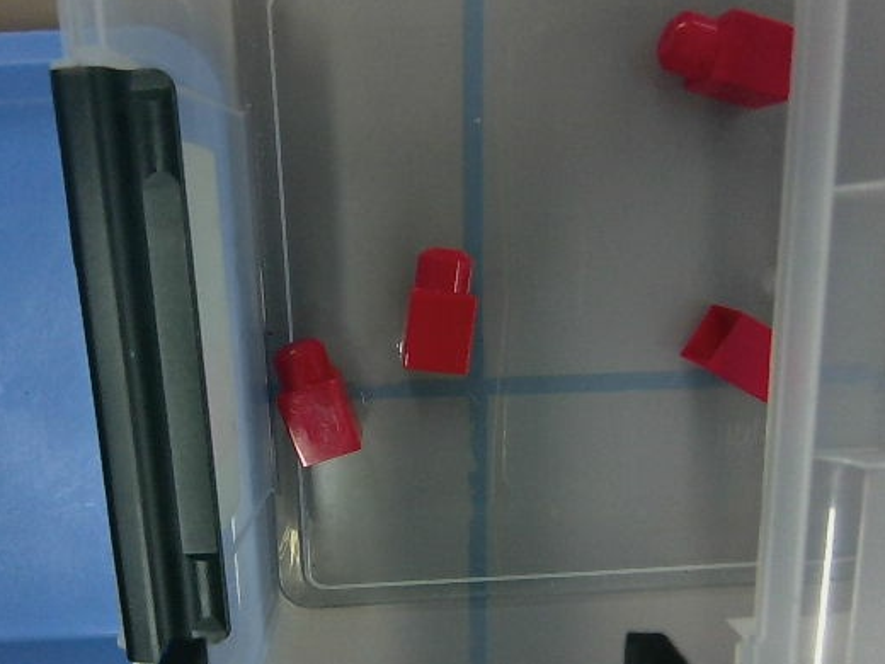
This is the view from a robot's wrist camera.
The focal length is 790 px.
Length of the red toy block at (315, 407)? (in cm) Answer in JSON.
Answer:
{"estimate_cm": 5.6}
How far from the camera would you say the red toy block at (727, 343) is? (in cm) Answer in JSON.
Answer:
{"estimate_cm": 36.9}
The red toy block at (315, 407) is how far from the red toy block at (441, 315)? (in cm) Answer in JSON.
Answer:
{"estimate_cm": 7.2}
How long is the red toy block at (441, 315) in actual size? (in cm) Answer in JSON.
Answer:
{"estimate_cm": 5.5}
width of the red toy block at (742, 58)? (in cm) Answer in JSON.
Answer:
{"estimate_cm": 3.8}
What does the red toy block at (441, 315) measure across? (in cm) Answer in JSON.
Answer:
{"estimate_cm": 3.0}
